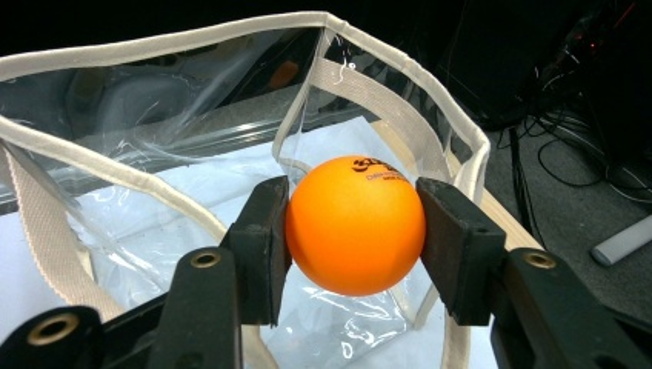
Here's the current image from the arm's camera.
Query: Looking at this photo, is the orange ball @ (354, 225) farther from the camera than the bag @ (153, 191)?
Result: no
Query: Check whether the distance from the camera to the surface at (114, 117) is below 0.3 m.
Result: yes
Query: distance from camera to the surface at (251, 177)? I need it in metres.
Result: It's roughly 0.386 m from the lens.
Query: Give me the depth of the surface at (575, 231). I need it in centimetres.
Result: The camera is 121.1 cm from the surface at (575, 231).
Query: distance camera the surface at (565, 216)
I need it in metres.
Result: Estimated at 1.249 m.
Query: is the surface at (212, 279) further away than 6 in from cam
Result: no
